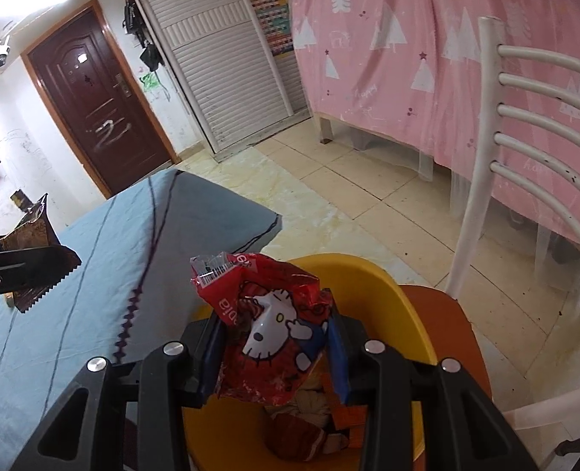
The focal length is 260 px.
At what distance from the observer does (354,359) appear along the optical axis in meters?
0.076

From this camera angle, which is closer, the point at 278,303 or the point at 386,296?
the point at 278,303

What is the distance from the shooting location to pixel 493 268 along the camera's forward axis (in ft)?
2.601

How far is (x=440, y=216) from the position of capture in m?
1.057

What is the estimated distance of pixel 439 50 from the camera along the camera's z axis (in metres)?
0.705

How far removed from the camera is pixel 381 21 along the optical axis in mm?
823

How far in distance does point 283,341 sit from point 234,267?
34 millimetres

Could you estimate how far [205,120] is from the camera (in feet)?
6.066

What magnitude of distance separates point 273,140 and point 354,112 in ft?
3.077

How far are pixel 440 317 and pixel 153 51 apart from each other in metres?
2.162

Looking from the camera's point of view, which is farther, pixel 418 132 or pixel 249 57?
pixel 249 57

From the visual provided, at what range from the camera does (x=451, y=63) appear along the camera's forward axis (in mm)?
689

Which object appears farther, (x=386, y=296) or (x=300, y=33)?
(x=300, y=33)

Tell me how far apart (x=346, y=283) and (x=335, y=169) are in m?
1.371

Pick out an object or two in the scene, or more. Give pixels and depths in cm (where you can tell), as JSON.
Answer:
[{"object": "brown packet", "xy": [30, 233]}, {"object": "red cartoon-cat packet", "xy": [273, 328], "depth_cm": 8.9}, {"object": "open yellow bin", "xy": [379, 280], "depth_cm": 23.1}]

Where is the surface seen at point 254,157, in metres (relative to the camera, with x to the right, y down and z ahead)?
(-0.276, -0.613, 1.974)

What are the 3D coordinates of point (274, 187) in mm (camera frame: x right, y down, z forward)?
(-93, -291, 1585)

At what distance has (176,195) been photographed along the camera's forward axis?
25.2 centimetres
